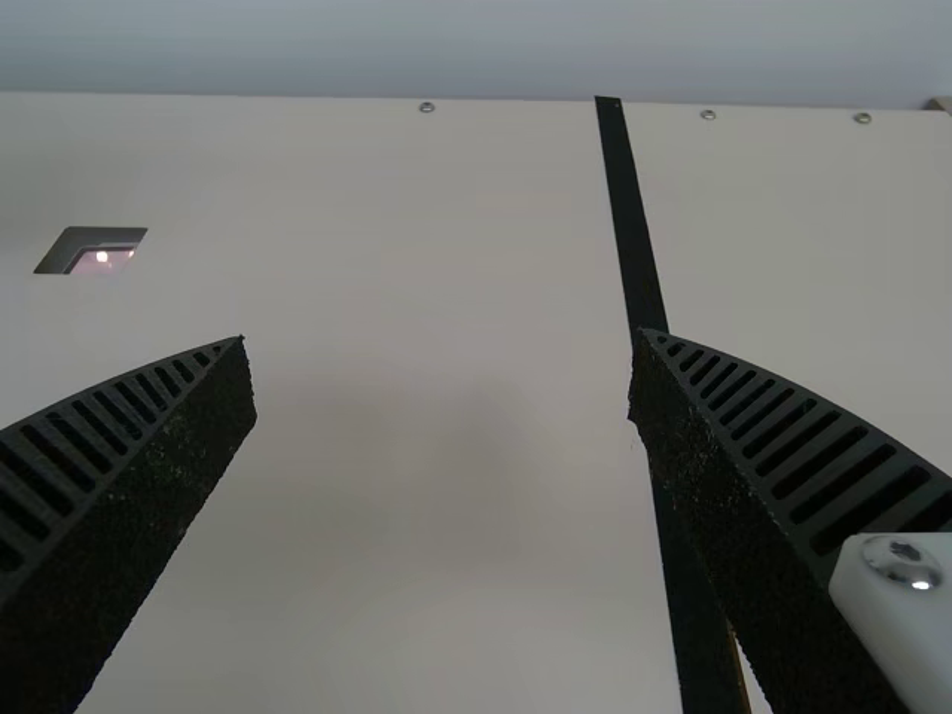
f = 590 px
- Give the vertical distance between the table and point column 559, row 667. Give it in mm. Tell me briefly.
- It's 0 millimetres up.
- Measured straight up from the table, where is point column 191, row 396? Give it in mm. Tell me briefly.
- It's 199 millimetres up.
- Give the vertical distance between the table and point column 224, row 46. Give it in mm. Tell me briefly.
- Its height is 26 millimetres.
